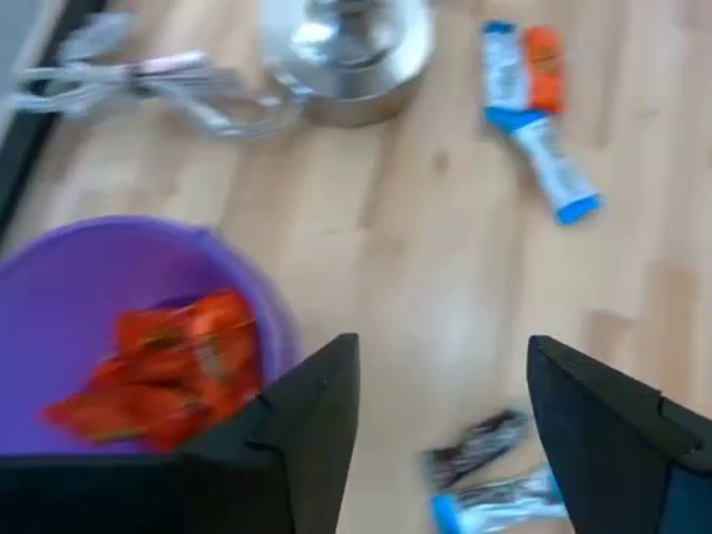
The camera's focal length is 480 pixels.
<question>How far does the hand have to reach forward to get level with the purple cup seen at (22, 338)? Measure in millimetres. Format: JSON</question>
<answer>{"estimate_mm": 112}</answer>
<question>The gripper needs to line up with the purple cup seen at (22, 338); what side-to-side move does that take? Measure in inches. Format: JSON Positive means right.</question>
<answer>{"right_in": -7.8}</answer>
